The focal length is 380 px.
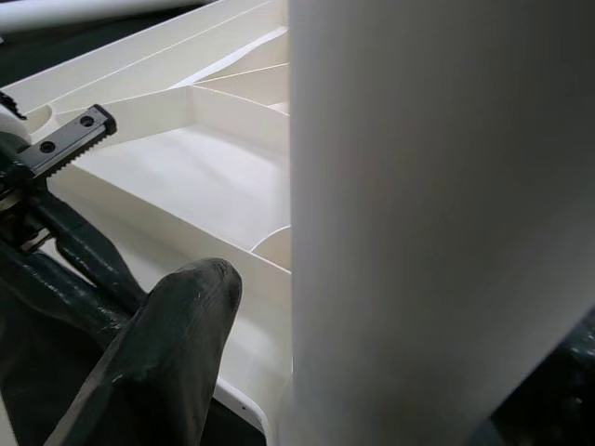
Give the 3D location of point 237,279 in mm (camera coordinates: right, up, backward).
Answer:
(-13, -15, -89)

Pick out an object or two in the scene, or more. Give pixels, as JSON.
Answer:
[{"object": "leg", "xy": [437, 213]}]

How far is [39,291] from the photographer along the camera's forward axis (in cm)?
14.2

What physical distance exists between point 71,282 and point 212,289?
100 mm

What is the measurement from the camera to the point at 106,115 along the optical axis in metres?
0.192

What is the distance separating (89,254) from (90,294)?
0.016 metres

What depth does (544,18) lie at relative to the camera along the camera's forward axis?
50mm

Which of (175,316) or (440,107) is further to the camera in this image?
(175,316)

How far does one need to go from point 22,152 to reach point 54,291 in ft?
0.199

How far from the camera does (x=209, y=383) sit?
7.1 centimetres

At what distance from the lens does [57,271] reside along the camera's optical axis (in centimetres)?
15.3

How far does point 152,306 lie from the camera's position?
0.236ft

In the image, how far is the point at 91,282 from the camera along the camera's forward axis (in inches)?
5.68

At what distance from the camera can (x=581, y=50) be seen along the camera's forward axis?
52mm

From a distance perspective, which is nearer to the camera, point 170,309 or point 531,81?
point 531,81

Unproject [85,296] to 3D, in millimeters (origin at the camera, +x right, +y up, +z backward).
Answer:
(-78, -31, -141)
